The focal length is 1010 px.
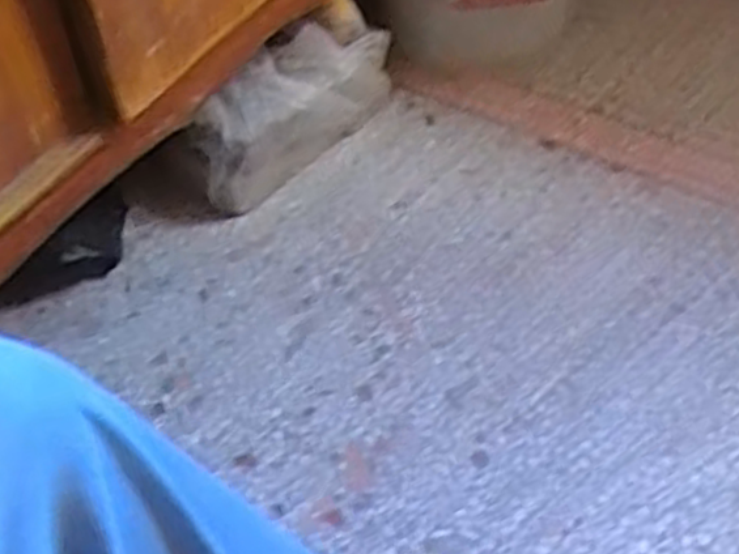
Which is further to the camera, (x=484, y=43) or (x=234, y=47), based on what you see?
(x=484, y=43)

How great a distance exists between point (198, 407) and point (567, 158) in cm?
48.5

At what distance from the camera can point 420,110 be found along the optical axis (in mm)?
1169

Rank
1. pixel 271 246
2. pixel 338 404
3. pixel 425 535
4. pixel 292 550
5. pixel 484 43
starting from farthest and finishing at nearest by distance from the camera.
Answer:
pixel 484 43, pixel 271 246, pixel 338 404, pixel 425 535, pixel 292 550

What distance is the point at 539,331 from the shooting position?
94.1 cm

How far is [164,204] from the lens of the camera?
3.500 feet

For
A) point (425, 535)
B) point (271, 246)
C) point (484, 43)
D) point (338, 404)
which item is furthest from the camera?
point (484, 43)

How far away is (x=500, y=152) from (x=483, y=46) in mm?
142

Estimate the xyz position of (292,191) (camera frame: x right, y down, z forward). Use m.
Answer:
(-0.083, -0.092, 1.074)

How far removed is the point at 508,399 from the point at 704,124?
449 millimetres

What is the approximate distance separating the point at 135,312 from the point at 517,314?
36.4cm

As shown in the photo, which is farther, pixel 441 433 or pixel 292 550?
pixel 441 433

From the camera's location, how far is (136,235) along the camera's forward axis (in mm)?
1027

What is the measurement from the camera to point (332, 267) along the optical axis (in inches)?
39.47

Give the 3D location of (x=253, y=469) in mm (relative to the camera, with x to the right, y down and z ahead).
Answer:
(-98, 161, 849)

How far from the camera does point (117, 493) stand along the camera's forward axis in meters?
0.42

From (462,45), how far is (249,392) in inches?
19.74

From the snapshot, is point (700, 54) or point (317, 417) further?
point (700, 54)

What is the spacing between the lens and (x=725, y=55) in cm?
121.7

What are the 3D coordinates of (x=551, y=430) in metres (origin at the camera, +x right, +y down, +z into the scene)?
(0.154, 0.130, 0.871)

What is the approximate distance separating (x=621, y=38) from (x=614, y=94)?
11.0cm

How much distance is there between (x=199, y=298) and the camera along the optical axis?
983 millimetres

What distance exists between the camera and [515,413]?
0.88m
